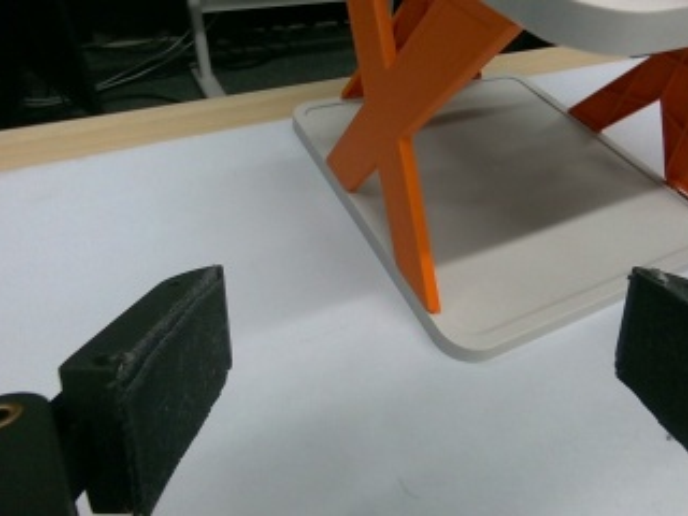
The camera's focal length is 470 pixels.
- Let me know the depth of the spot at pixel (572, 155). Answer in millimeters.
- I'd say 360 mm.
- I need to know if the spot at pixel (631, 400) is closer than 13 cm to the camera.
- No
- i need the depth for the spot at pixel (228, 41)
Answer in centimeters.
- Roughly 205 cm from the viewpoint.
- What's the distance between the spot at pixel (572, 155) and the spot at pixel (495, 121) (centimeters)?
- Roughly 7 cm.
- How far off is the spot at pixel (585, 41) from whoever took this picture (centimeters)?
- Estimated at 12 cm.
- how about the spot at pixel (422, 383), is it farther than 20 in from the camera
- No
